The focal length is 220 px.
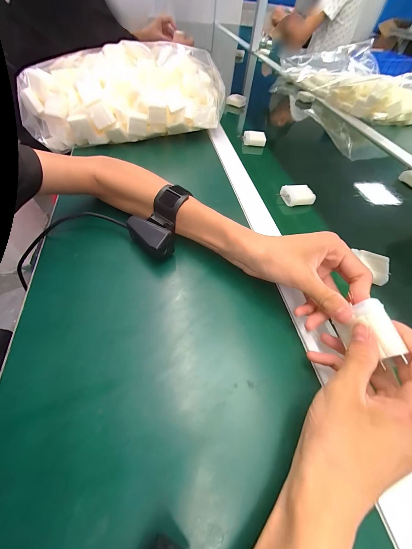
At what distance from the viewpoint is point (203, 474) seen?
0.176 meters

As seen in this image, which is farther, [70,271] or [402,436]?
[70,271]

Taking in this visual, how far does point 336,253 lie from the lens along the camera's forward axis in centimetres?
21.6

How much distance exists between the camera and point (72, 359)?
0.218 meters

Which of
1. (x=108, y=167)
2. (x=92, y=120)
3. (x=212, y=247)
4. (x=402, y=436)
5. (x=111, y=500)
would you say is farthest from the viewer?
(x=92, y=120)

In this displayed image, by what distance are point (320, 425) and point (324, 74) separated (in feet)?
3.607

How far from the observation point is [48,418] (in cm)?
18.8

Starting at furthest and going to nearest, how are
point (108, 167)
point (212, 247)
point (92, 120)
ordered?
1. point (92, 120)
2. point (108, 167)
3. point (212, 247)

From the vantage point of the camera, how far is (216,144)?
0.521 m

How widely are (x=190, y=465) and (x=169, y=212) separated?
0.847ft

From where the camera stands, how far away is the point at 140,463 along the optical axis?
0.178 m

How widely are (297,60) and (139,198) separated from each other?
1.059 metres

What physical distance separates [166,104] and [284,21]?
1435 mm

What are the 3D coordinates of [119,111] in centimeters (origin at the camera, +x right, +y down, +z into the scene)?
(-16.4, -30.9, 41.8)

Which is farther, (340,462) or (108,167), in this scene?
(108,167)

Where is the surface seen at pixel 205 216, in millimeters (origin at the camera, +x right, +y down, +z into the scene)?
(-1, -70, 266)

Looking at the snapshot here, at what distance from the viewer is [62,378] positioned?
20.7 cm

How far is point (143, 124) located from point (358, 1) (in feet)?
4.685

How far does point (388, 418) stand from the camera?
13.6 centimetres

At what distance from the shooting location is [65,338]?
0.228m

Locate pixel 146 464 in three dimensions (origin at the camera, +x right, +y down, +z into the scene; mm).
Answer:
(-49, 154, 178)

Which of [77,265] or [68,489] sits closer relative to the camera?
[68,489]

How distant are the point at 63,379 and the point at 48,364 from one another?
0.023 m
